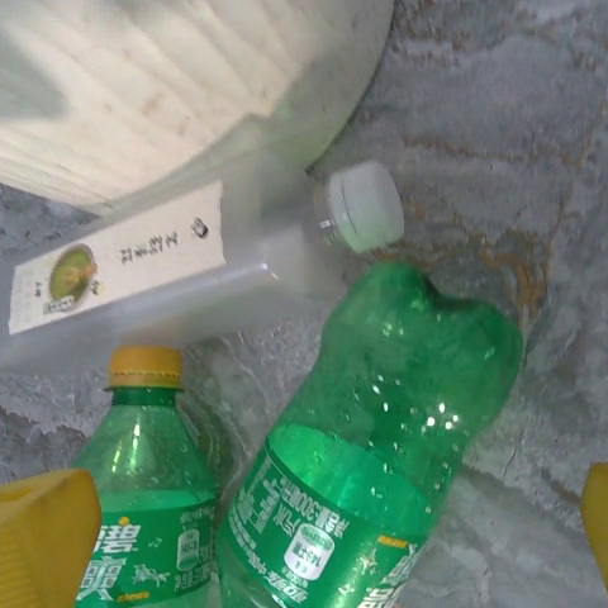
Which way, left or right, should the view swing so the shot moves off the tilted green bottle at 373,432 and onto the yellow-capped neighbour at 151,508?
left
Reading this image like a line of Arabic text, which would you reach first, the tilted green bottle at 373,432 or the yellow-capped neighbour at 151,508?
the tilted green bottle
